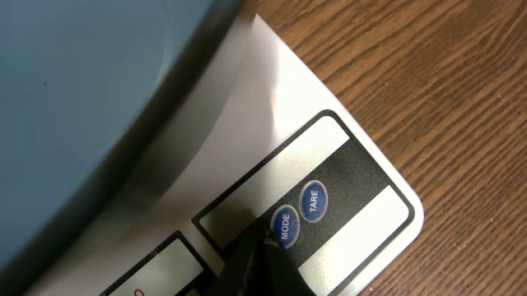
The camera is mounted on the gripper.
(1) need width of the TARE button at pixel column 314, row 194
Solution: In reality, the TARE button at pixel column 314, row 194 is 0.4 inches wide.
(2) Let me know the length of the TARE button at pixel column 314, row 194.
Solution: Tip to tip, the TARE button at pixel column 314, row 194 measures about 0.6 inches.
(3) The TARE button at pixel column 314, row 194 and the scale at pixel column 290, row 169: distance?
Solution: Measured in 3D, the distance from the TARE button at pixel column 314, row 194 to the scale at pixel column 290, row 169 is 0.5 inches.
